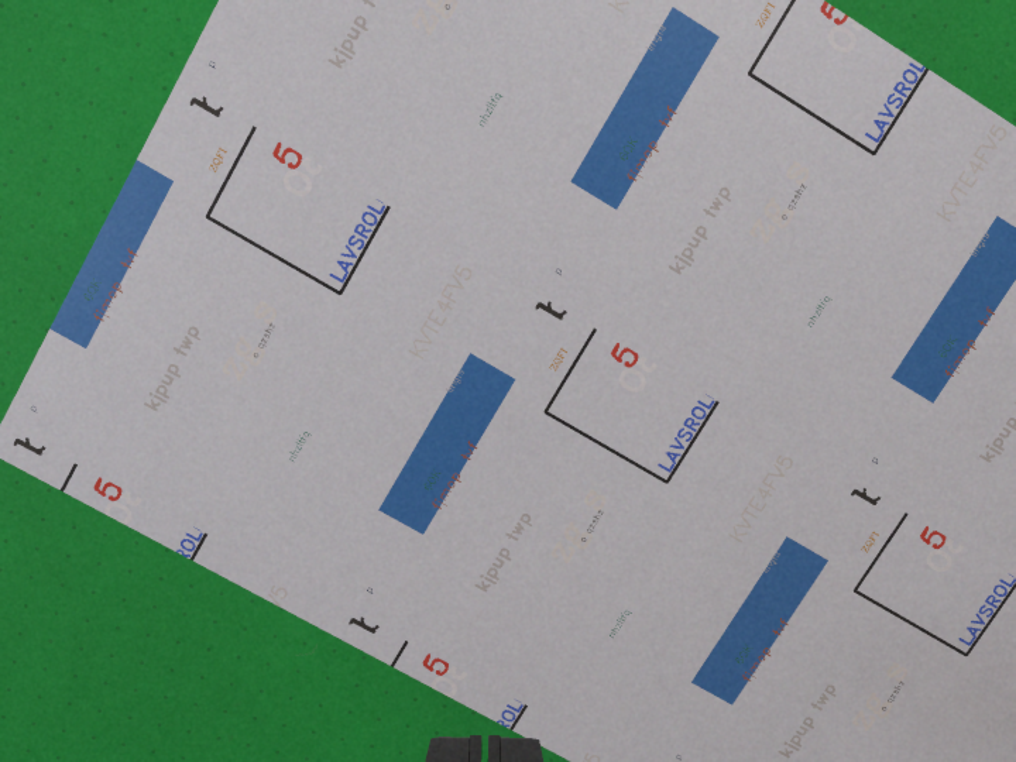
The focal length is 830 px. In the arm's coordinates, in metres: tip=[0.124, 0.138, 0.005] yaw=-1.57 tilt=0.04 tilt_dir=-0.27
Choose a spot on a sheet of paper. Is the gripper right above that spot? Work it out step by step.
Sheet of paper: at (575, 366)
Spot straight below the gripper: (485, 563)
Offset right in the image ≈ 0.023 m
Offset up in the image ≈ 0.055 m
Image right, in the arm's axes = (cos(yaw), sin(yaw)) = (cos(-1.57), sin(-1.57)) = (0.001, -1.000)
Image up, in the arm's axes = (-sin(yaw), cos(yaw)) = (1.000, 0.001)
Move = offset right · image right + offset up · image up = 0.023 · (0.001, -1.000) + 0.055 · (1.000, 0.001) = (0.055, -0.023) m
New position = tip + move = (0.124, 0.138) + (0.055, -0.023) = (0.179, 0.115) m
Distance to move = √(0.055² + (-0.023)²) = 0.060 m
Lined up (within 0.02 m)? 0.060 ≥ 0.02, so no
